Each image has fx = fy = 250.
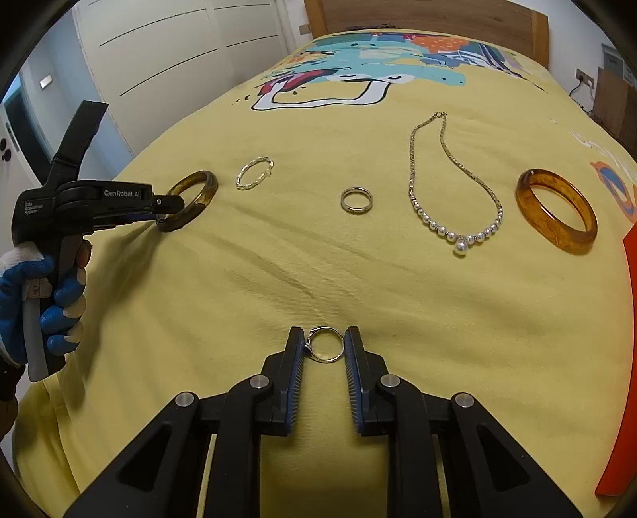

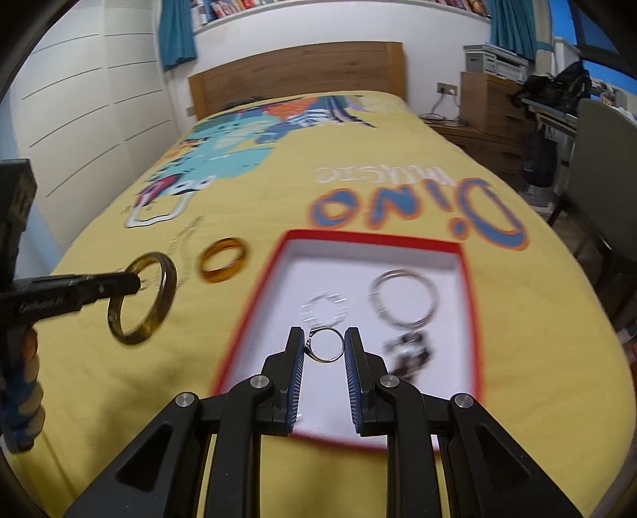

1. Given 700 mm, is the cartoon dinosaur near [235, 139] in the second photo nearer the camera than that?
No.
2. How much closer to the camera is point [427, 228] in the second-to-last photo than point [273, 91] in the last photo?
1223 mm.
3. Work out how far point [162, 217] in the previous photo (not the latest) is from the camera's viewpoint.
188 mm.
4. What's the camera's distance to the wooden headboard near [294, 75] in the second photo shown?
1273 mm.
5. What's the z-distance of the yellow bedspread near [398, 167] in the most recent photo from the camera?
474 mm.
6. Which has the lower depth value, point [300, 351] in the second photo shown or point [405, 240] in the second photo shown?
Point [300, 351] in the second photo shown.
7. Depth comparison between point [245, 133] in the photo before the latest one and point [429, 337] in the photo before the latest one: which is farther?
Point [245, 133] in the photo before the latest one.
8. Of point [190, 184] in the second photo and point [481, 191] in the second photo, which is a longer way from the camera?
Point [190, 184] in the second photo.
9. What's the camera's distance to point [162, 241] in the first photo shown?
182 mm.
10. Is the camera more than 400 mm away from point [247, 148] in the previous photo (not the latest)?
No.
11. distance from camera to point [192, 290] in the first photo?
144 mm.
